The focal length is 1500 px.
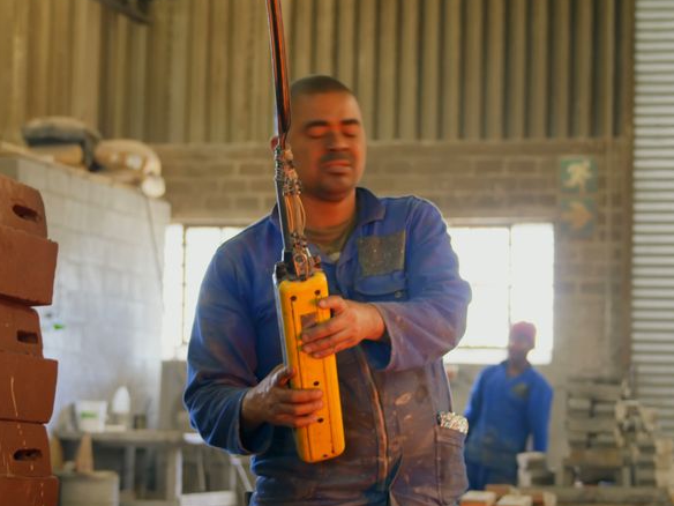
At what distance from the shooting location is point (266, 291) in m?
3.61

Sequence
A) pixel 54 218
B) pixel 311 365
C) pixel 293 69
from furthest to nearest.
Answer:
1. pixel 293 69
2. pixel 54 218
3. pixel 311 365

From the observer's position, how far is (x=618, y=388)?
11.2m

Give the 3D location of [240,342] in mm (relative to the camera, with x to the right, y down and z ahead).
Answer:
(-231, 215, 3606)

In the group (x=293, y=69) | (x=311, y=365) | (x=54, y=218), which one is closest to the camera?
(x=311, y=365)

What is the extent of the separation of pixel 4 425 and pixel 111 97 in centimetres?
1192

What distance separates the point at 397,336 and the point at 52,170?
9.75 meters

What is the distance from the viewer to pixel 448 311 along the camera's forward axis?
349 cm

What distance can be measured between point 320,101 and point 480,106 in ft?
38.8

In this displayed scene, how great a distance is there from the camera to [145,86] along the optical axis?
52.3ft

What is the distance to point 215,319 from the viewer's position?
360 cm

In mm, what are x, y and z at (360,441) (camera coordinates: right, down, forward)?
(53, 423, 3374)

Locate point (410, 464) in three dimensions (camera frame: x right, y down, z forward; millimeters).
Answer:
(165, 477, 3391)

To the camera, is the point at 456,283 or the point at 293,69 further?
the point at 293,69

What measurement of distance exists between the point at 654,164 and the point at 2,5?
691 cm

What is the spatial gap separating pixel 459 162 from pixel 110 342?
3976 mm

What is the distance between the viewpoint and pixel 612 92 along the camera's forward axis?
1503cm

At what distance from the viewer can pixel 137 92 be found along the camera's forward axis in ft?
52.2

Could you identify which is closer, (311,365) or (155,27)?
(311,365)

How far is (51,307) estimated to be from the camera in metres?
12.4

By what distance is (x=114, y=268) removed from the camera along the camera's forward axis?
1395 centimetres

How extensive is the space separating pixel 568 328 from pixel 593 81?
2518 mm

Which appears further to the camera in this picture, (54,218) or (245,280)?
(54,218)
